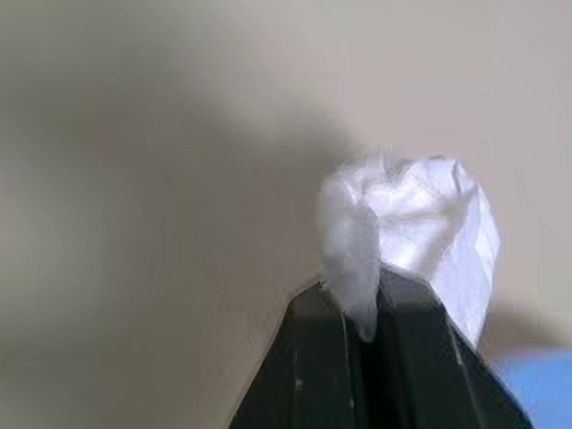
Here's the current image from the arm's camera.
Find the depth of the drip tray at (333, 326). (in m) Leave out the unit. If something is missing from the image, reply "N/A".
N/A
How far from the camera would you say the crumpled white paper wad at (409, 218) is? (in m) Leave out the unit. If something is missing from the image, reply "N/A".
0.116
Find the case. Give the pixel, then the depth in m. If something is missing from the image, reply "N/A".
N/A
